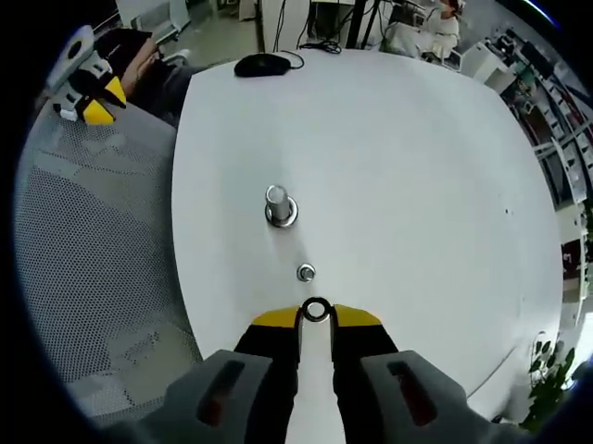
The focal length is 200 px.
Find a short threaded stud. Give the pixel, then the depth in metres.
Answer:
[279, 208], 0.174 metres

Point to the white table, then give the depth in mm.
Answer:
[397, 157], 260 mm

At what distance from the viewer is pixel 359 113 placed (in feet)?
0.910

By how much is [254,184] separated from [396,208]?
0.185 m

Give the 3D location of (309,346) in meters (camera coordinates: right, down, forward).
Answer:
(0.000, 0.144, 0.193)

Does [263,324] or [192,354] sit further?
[192,354]

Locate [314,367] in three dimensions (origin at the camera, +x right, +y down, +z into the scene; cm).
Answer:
(0.7, 17.5, 18.6)

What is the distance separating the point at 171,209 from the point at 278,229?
0.158 meters

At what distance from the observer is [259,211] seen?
22.8 centimetres

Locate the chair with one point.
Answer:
(83, 240)

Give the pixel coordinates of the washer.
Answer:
(316,310)

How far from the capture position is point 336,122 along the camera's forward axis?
0.269 metres

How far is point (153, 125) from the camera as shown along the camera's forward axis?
0.213 meters

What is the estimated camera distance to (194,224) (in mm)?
220

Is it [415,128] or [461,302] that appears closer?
[461,302]

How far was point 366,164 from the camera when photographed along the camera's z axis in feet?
0.829

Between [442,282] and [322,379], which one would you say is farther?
[442,282]

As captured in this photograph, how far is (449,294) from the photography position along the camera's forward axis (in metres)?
0.214

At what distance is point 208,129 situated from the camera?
10.13 inches

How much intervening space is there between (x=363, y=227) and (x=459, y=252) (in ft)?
0.547

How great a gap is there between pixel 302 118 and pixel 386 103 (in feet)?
0.548

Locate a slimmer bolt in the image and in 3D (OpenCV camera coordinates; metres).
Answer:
[306,273], at (-0.003, 0.057, 0.210)
